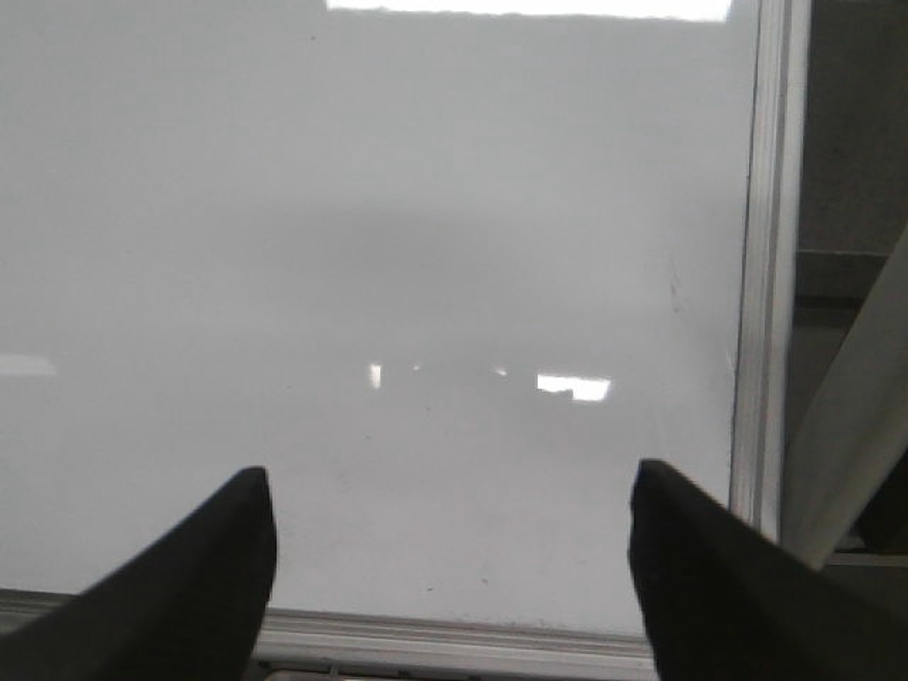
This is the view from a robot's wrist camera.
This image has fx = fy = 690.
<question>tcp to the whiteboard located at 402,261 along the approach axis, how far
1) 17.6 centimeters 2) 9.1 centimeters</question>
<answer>1</answer>
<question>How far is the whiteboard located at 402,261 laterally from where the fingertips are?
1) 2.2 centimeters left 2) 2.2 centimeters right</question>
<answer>1</answer>
